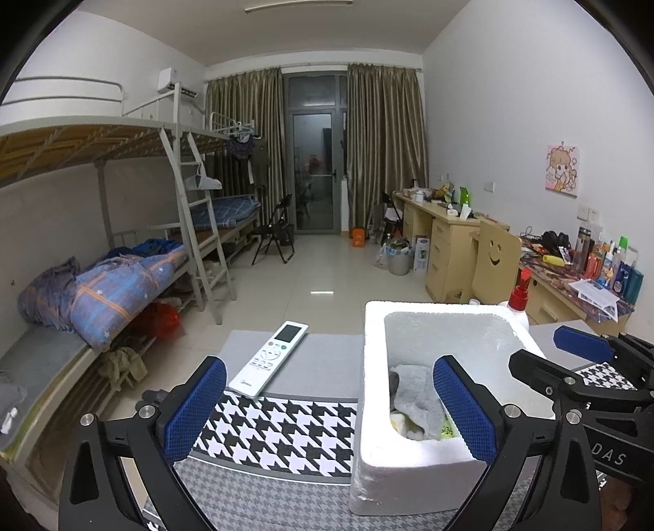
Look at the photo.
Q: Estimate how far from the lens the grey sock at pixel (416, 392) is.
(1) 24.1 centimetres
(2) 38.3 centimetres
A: 1
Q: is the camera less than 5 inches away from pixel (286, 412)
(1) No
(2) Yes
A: 1
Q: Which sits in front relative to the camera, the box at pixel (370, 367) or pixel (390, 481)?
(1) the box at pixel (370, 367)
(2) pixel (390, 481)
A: 2
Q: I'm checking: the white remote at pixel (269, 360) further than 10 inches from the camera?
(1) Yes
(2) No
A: 1
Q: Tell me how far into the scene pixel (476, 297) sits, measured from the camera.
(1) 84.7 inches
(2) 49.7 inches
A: 2
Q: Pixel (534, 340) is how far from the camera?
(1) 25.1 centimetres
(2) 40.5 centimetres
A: 2
